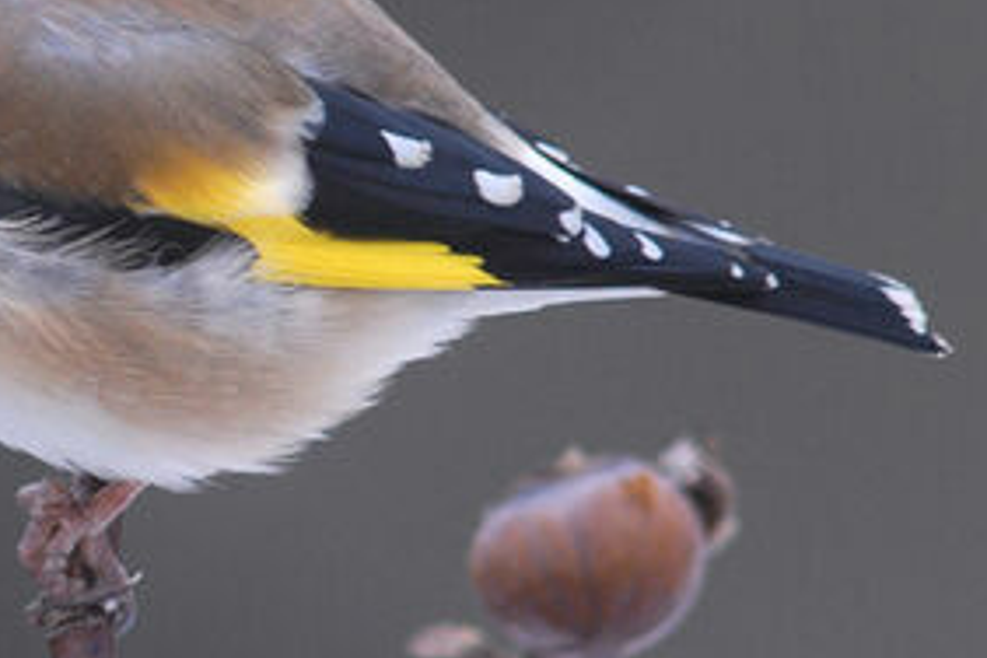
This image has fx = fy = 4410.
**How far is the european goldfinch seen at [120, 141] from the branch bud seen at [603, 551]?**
About 8.2 cm.

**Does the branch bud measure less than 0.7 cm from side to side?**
No.

